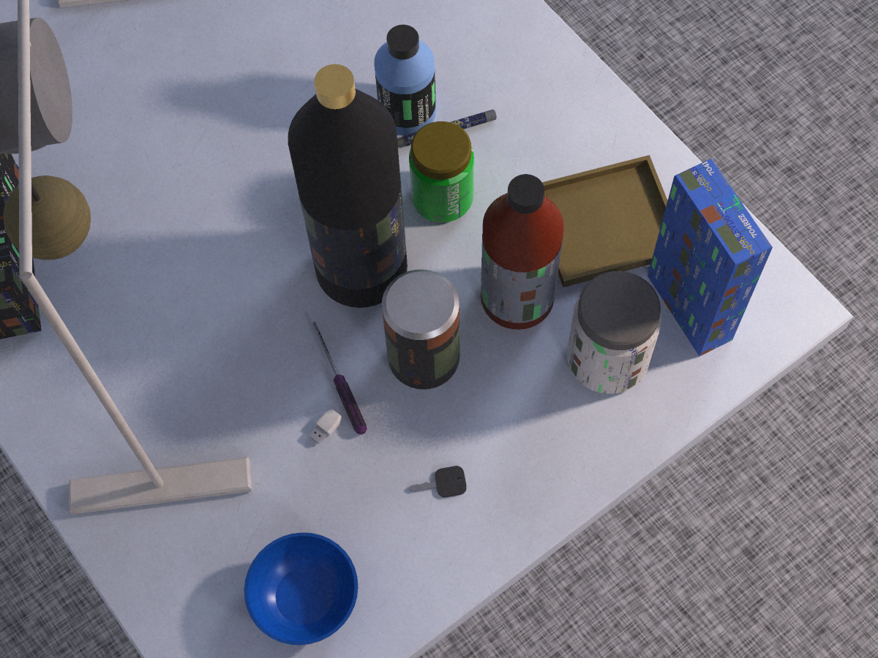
[INFO] deeper object, the surface at (196,9) vs the bowl located at (301,588): surface at (196,9)
[INFO] distance between the jar located at (614,332) and the bowl located at (301,588) (m): 0.3
[INFO] the bottle located at (520,254) distance to camera (m): 1.2
[INFO] the tray located at (608,218) depth (from camera) (m): 1.4
[INFO] camera depth of the jar located at (614,332) (m): 1.2
[INFO] the surface at (751,208) compared to the surface at (402,178), nearer: surface at (402,178)
